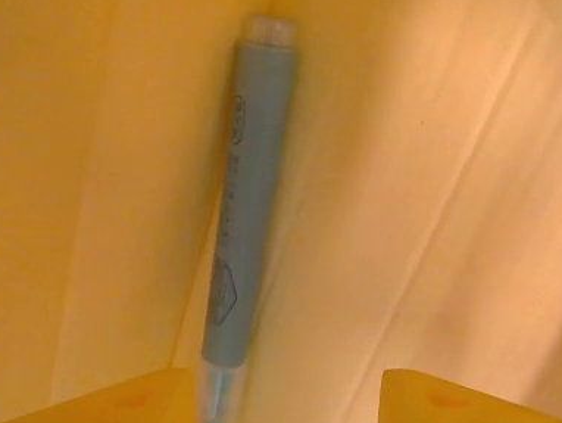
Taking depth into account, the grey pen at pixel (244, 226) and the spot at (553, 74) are 66mm apart.
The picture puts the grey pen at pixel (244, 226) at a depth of 125mm.
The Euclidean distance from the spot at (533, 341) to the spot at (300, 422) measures 63mm.
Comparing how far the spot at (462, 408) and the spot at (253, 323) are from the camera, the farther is the spot at (253, 323).
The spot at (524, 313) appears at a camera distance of 111mm.
